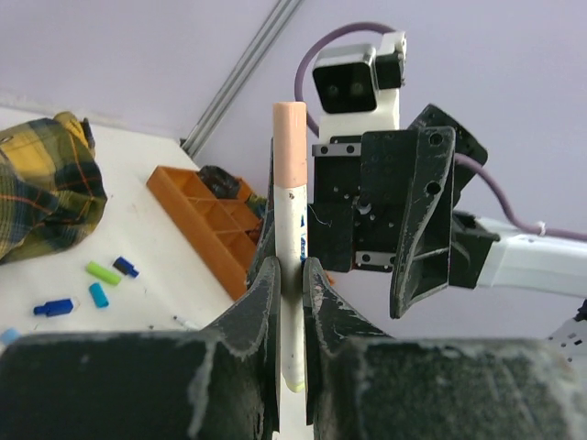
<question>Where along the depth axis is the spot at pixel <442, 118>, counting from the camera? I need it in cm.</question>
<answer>It's about 29.4 cm away.</answer>
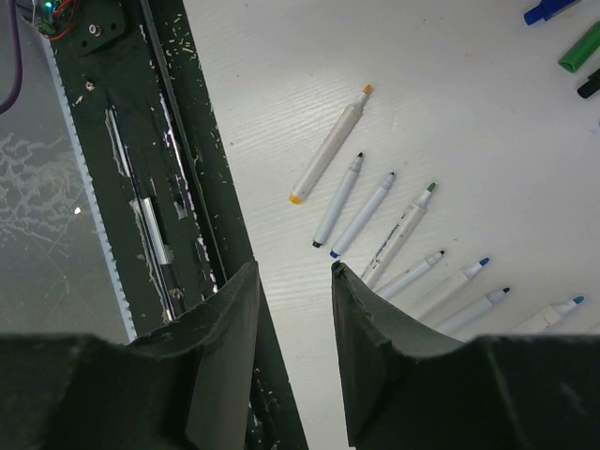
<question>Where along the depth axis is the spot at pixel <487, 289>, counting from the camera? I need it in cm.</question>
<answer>It's about 27.6 cm away.</answer>
